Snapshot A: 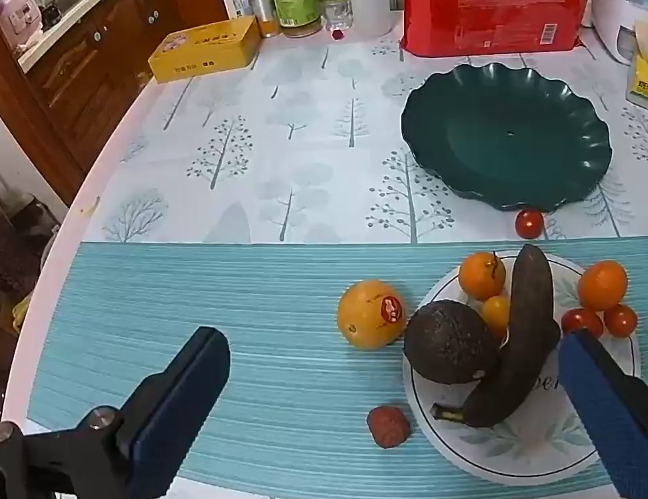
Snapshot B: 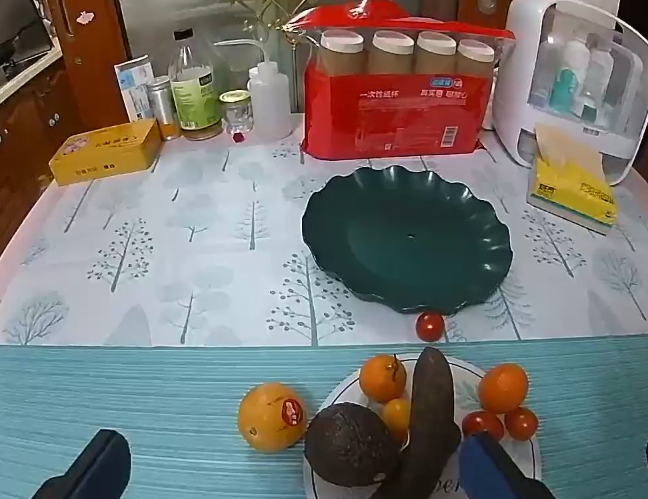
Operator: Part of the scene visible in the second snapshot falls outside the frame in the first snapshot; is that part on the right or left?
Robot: right
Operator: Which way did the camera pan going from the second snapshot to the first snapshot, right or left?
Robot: left
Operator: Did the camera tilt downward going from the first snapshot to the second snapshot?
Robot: no
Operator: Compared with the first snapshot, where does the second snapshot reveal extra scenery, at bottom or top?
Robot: top
